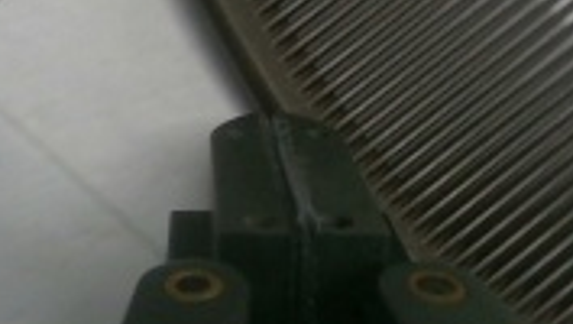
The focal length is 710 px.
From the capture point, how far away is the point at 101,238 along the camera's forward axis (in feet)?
0.366

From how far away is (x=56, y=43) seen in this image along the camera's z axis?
0.113 meters

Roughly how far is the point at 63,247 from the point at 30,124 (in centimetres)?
2.1

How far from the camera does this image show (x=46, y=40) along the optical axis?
0.372 feet

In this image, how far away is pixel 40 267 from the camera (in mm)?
110

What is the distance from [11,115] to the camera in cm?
11.2

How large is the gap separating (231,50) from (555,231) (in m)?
0.056

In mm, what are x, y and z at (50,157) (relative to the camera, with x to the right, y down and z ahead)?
(-39, -1, 112)

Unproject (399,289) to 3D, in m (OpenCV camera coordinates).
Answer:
(0.011, 0.013, 0.071)

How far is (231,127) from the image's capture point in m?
0.110

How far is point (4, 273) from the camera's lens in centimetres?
11.0

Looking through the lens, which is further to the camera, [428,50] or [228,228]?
[428,50]

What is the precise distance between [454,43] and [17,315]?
0.083 meters

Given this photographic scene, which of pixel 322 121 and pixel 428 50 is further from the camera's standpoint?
pixel 428 50

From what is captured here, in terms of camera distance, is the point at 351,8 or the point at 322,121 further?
the point at 351,8

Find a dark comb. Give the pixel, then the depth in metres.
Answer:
(493,76), 0.118 metres

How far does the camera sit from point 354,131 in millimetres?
98
